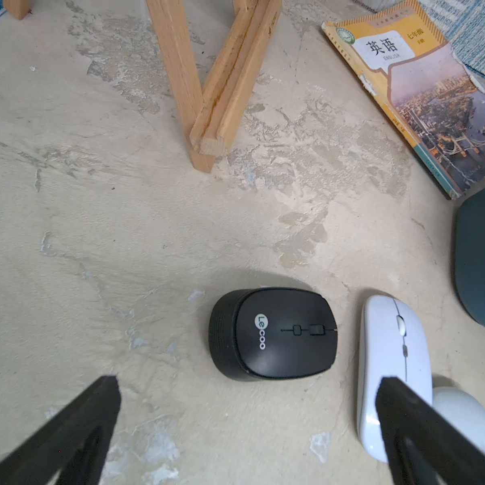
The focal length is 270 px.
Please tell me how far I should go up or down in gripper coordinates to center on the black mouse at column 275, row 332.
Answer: 4.5 cm down
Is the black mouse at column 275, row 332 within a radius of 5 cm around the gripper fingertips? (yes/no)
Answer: no
